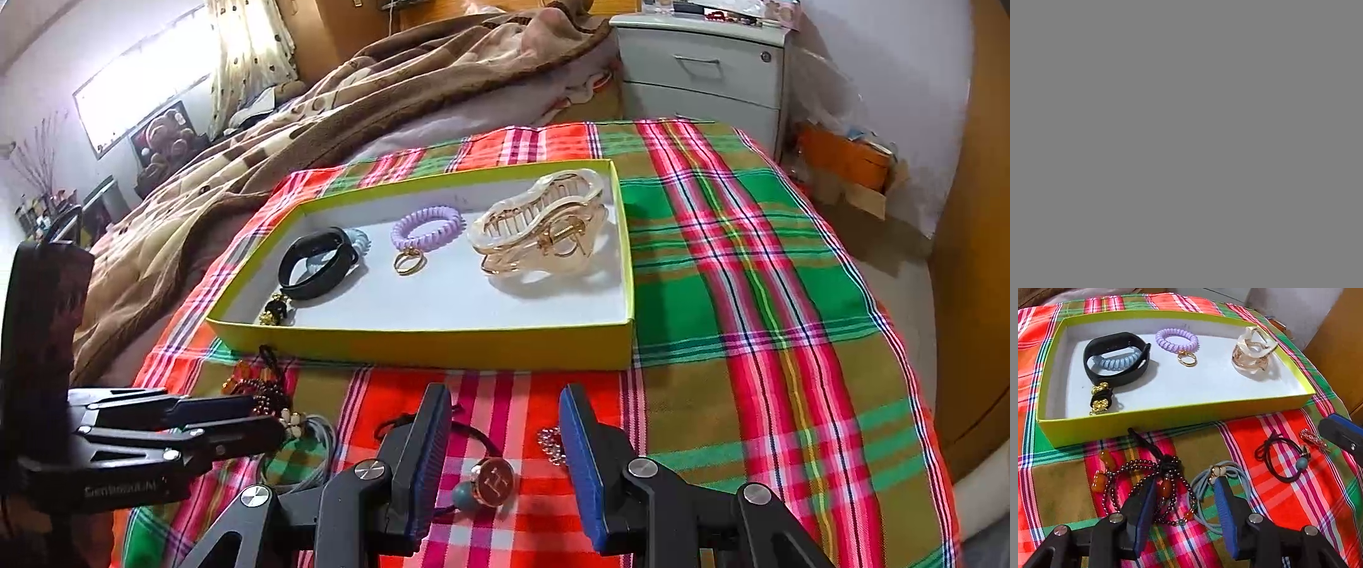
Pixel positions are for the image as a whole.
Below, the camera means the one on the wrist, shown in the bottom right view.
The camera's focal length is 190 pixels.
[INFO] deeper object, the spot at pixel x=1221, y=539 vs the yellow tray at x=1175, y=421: The yellow tray at x=1175, y=421
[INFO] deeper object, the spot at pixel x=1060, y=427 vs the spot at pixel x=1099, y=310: The spot at pixel x=1099, y=310
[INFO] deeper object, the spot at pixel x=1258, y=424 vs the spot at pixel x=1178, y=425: The spot at pixel x=1258, y=424
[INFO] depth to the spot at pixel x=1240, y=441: 162 mm
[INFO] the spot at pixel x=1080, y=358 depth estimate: 167 mm
